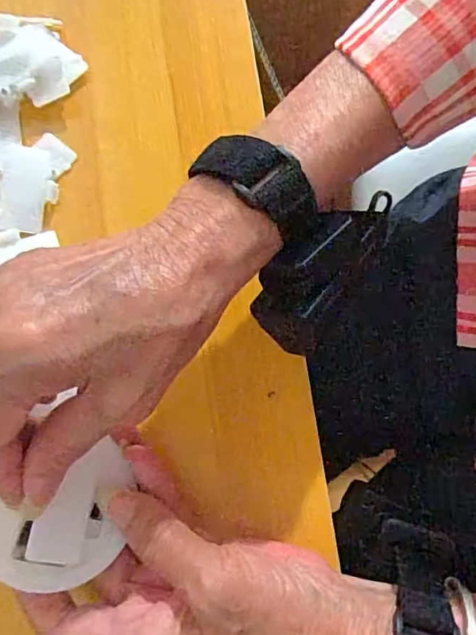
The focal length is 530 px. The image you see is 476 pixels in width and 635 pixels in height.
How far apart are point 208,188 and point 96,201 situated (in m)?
0.12

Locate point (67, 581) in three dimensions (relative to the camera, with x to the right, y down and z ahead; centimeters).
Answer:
(-7.0, 10.8, 21.6)

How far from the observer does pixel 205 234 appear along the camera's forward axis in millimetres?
195

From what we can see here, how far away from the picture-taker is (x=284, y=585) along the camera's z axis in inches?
8.17

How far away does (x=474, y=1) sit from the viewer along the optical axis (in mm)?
204

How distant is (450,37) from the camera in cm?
20.8

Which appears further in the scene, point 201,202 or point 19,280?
point 201,202

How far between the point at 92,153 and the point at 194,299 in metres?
0.16

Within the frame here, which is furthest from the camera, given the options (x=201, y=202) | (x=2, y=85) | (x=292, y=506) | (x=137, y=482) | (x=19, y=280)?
(x=2, y=85)

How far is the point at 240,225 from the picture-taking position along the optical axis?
0.646 ft

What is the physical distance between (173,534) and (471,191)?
0.844 feet

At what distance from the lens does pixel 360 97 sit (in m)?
0.21

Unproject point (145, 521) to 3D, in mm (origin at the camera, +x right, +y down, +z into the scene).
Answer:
(-39, 87, 224)

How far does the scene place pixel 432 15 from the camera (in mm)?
207

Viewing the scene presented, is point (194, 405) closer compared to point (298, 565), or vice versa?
point (298, 565)

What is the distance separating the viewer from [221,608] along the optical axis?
0.20 meters

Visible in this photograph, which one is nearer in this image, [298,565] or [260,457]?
[298,565]

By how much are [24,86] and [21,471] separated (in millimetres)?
215

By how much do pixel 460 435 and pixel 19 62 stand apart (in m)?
0.33

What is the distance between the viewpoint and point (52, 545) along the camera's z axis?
22.1cm

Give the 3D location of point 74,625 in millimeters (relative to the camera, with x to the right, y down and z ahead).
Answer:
(-67, 125, 215)

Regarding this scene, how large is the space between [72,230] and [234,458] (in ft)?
0.50

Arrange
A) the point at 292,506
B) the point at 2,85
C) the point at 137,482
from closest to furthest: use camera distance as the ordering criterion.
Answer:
1. the point at 137,482
2. the point at 292,506
3. the point at 2,85
